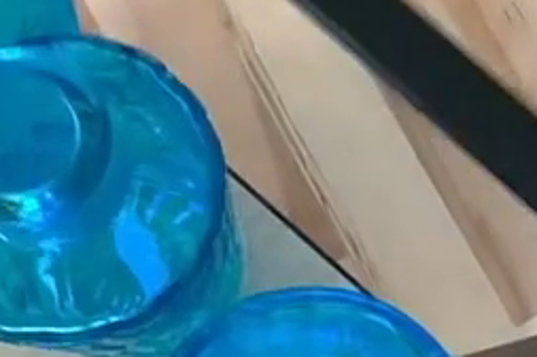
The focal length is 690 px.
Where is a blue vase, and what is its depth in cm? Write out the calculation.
Position in the image: (66, 222)
Edge pixels: (48, 346), (104, 41)
Apparent span = √((104 − 48)² + (346 − 41)²) = 310 px
True span ≈ 5.8 cm
Distance = focal length × true span ÷ apparent span = 690 × 5.8 ÷ 310 = 12.9 cm
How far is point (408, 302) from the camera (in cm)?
26.7
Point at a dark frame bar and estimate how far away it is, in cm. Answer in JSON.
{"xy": [495, 128], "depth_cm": 8.8}
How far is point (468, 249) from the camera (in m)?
0.27
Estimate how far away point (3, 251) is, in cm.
12.4
